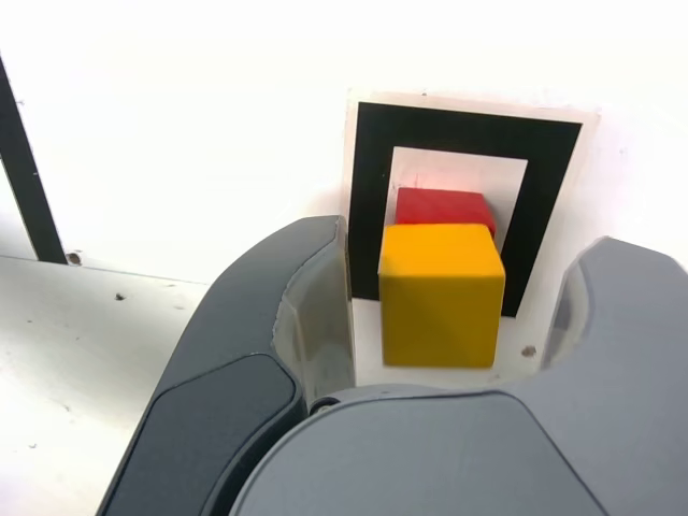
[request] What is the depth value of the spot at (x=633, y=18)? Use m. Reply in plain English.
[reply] That's 0.160 metres.
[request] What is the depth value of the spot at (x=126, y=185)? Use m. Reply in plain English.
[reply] That's 0.223 metres.
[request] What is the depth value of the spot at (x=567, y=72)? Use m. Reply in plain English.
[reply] That's 0.171 metres.
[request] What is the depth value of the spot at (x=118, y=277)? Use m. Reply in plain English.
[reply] That's 0.255 metres.
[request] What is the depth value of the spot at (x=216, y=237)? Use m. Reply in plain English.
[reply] That's 0.232 metres.
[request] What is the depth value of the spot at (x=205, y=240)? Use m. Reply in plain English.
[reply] That's 0.234 metres.
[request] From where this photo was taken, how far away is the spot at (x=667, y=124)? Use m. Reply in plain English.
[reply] Approximately 0.176 metres.
